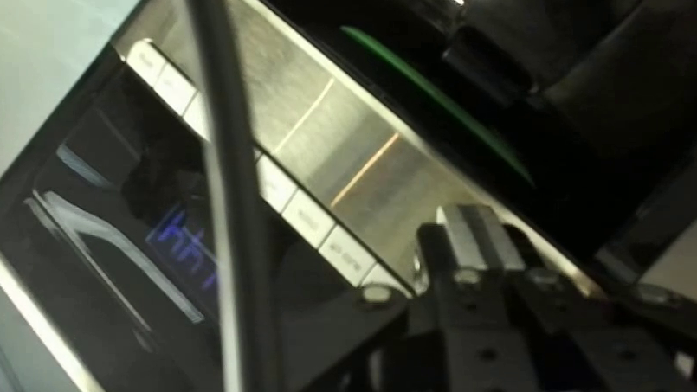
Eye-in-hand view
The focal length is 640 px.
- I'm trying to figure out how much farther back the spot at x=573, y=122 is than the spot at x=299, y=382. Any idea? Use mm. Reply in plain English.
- The spot at x=573, y=122 is farther from the camera than the spot at x=299, y=382 by 103 mm.
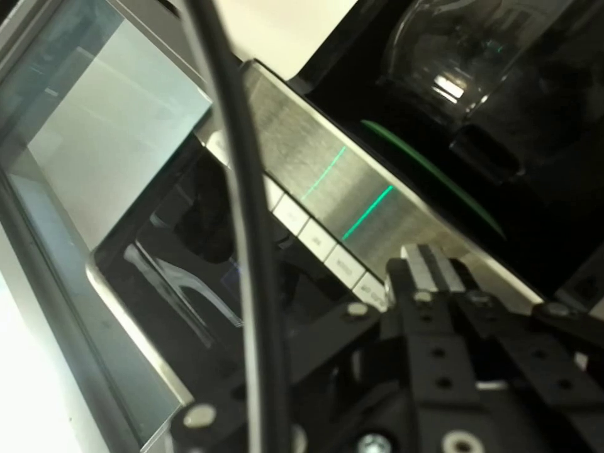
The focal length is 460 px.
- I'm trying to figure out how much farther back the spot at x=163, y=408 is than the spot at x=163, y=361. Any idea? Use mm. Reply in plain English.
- The spot at x=163, y=408 is farther from the camera than the spot at x=163, y=361 by 498 mm.
